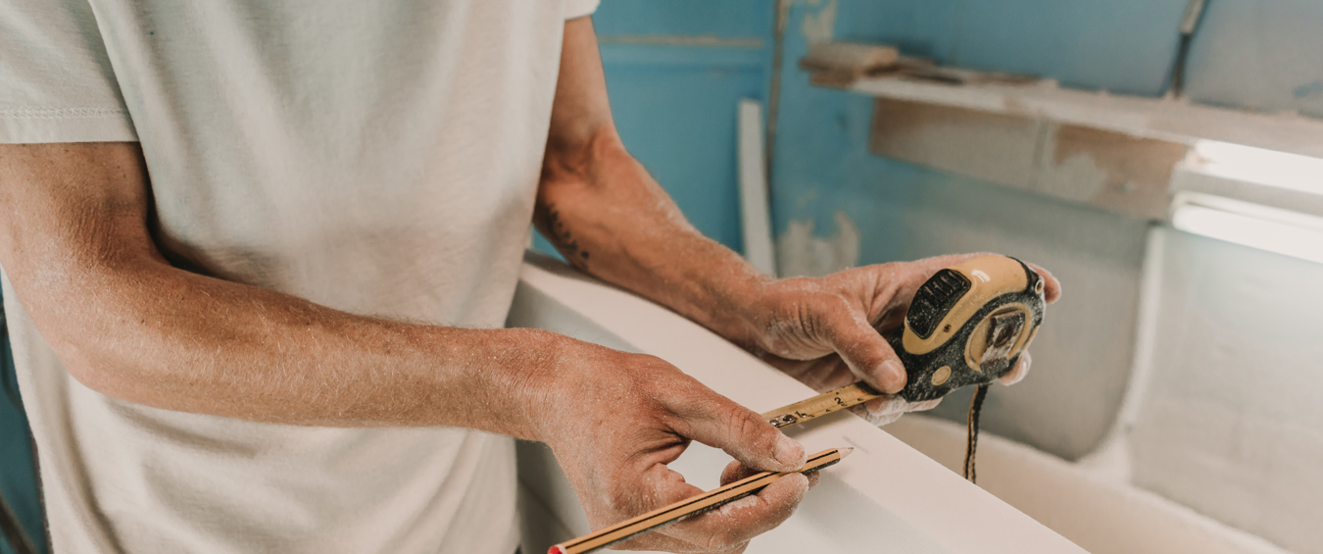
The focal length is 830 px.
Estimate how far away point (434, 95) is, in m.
0.487
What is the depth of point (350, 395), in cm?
39.3
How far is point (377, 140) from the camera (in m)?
0.475
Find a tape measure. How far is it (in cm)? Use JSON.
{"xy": [950, 337], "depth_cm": 43.3}
